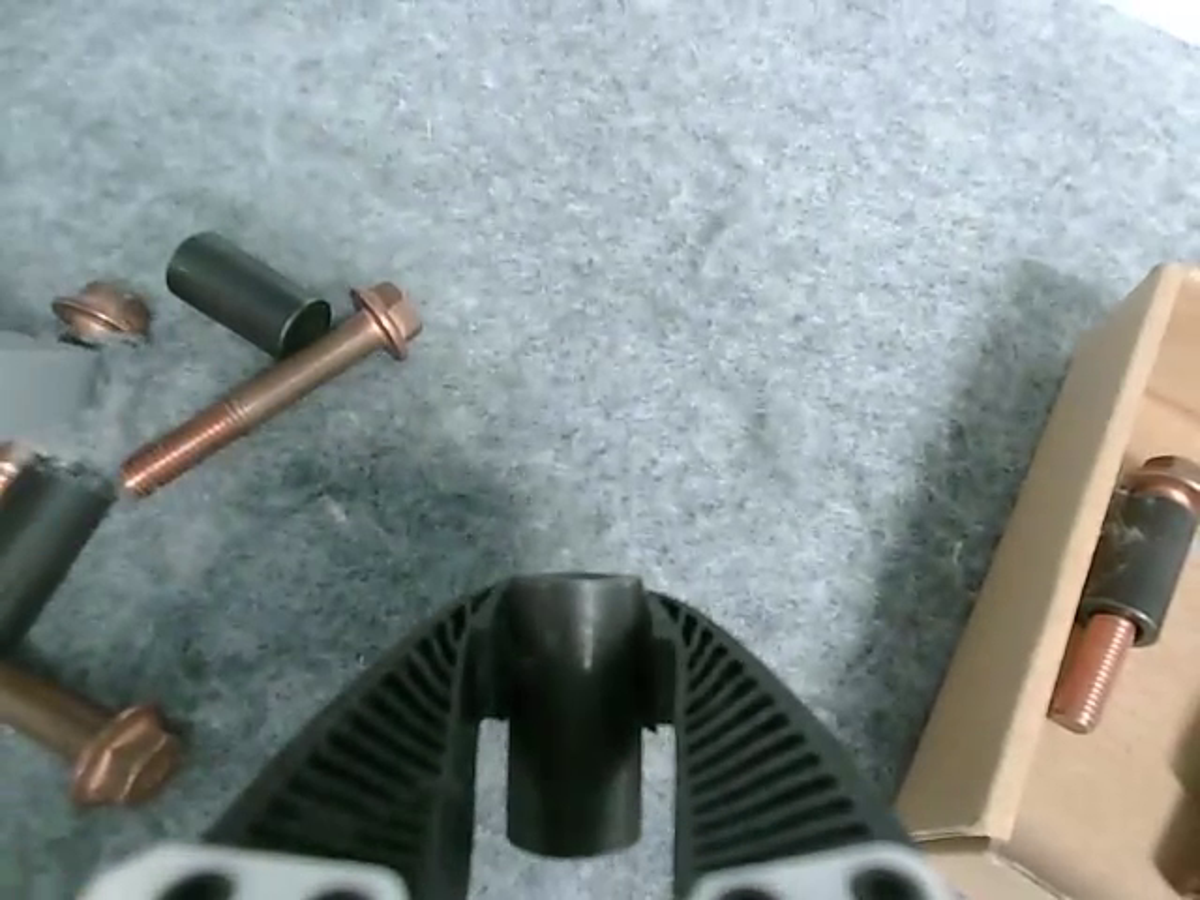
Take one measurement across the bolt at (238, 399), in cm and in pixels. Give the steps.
Actual span: about 6.9 cm
Edges: (128, 459), (411, 305)
Span in the image = sqrt((411 - 128)^2 + (459 - 305)^2) = 322 px
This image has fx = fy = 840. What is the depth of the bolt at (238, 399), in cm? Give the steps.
Distance = focal length * actual span / span in the image = 840 * 6.9 / 322 = 18.0 cm
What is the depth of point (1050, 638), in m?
0.158
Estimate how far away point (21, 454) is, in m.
0.183
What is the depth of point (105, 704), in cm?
16.5
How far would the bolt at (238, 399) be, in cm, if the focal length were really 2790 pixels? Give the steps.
Distance = focal length * actual span / span in the image = 2790 * 6.9 / 322 = 59.8 cm
